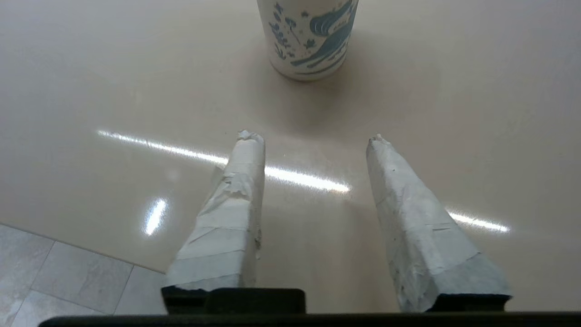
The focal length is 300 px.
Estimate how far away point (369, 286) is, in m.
0.15
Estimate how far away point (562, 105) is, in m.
0.18
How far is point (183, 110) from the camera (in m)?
0.20
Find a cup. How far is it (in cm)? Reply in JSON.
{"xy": [308, 41], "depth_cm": 16.3}
